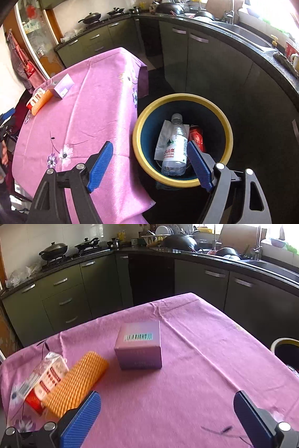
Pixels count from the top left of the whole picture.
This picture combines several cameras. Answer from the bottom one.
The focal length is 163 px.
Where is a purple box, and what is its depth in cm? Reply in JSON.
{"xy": [139, 345], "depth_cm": 25.6}
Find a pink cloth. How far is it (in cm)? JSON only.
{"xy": [168, 438], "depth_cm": 19.4}
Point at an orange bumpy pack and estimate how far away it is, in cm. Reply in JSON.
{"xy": [76, 383], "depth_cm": 23.3}
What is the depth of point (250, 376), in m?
0.268
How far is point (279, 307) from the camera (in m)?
0.591
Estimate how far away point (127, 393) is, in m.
0.252
